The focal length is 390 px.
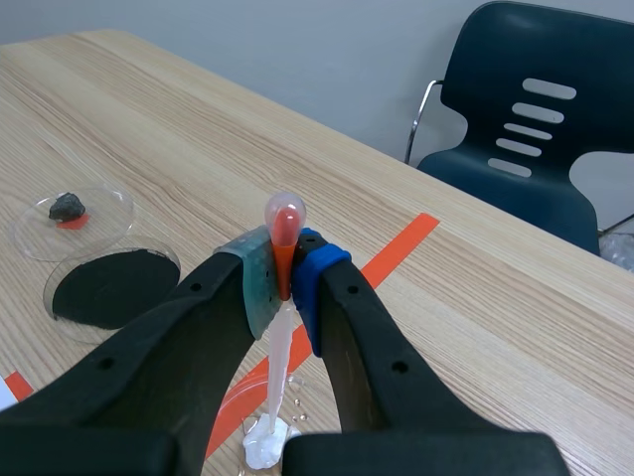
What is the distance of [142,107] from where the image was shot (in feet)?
1.605

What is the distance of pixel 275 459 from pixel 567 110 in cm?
94.8

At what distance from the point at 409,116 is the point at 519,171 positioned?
32.0cm

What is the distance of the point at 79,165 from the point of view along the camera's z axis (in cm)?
39.1

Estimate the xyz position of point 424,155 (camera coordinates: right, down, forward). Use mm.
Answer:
(312, -239, 1117)

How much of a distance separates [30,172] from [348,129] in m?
0.862

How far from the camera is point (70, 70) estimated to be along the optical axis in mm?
550

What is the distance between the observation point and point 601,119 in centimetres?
81.5

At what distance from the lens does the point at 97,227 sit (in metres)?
0.330

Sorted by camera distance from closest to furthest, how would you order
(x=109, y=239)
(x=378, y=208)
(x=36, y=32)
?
(x=109, y=239)
(x=378, y=208)
(x=36, y=32)

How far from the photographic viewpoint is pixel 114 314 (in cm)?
26.7

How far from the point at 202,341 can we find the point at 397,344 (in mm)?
41

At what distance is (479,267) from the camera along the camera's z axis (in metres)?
0.333

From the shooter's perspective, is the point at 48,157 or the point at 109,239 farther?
the point at 48,157

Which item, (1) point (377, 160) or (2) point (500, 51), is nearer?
(1) point (377, 160)

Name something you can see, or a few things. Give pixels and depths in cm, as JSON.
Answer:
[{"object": "white lumpy mineral", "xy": [265, 442], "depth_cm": 20.5}]

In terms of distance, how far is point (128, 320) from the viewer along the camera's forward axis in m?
0.264

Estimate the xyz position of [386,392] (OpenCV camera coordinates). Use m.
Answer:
(0.011, 0.024, 0.061)
